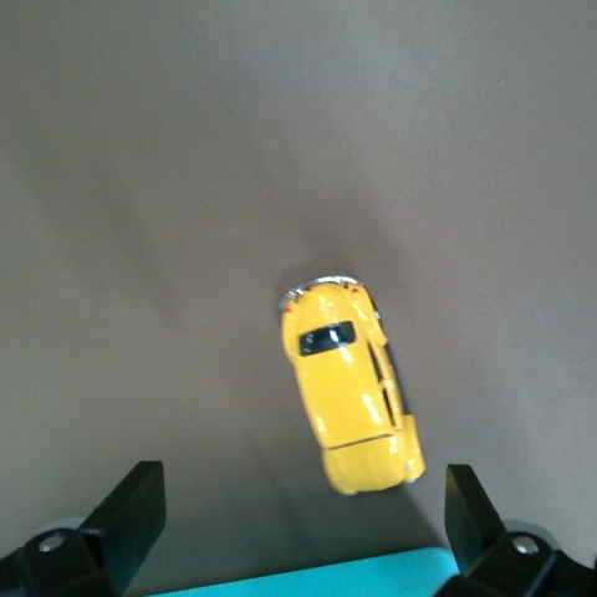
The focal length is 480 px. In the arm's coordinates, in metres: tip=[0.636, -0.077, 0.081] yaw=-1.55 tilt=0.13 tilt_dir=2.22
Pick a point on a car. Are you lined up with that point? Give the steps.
Car: at (348, 388)
Going straight down, the gripper lands at: (327, 413)
Offset right in the picture ~ 0.009 m
Offset up in the picture ~ 0.013 m
Picture right, in the arm's axes = (cos(yaw), sin(yaw)) = (cos(-1.55), sin(-1.55)) = (0.021, -1.000)
Picture up, in the arm's axes = (-sin(yaw), cos(yaw)) = (1.000, 0.021)
Move = offset right * picture right + offset up * picture up = 0.009 * (0.021, -1.000) + 0.013 * (1.000, 0.021) = (0.013, -0.009) m
New position = tip + move = (0.636, -0.077) + (0.013, -0.009) = (0.649, -0.086) m
Length of the move = sqrt(0.013**2 + (-0.009)**2) = 0.016 m
Lined up (within 0.02 m)? 0.016 < 0.02, so yes
